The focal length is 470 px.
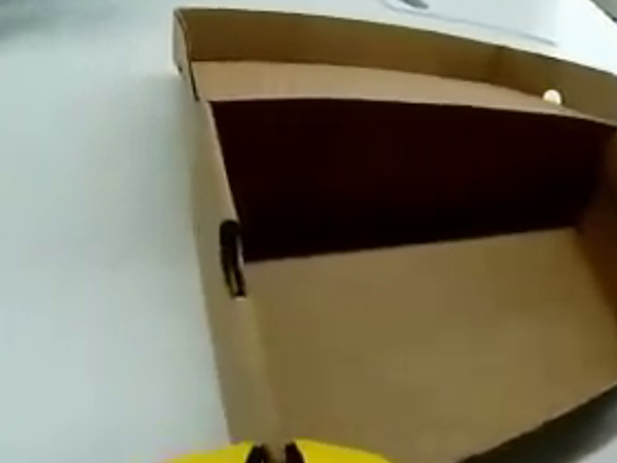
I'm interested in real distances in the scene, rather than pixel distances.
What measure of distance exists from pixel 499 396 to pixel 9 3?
0.541 meters

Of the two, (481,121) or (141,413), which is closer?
(141,413)

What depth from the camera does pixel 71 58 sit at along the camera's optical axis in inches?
12.75

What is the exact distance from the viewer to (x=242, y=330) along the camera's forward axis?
13.1 centimetres

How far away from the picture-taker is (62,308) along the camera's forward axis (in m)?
0.209

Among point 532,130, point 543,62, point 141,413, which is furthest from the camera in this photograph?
point 543,62

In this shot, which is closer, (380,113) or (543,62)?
(380,113)

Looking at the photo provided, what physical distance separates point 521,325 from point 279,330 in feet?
0.493

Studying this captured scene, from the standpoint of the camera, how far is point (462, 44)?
1.233ft

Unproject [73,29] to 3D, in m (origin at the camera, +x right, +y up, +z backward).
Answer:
(-0.207, 0.183, -0.349)

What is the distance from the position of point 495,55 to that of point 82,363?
41.0 centimetres

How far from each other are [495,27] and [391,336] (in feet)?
1.625

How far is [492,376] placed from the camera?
234mm

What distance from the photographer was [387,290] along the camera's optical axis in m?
0.255

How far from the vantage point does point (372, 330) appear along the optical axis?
0.238 metres

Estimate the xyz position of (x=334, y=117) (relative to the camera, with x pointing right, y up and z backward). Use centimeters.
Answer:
(1.2, 5.0, -20.2)

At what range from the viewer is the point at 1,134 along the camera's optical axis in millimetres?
263
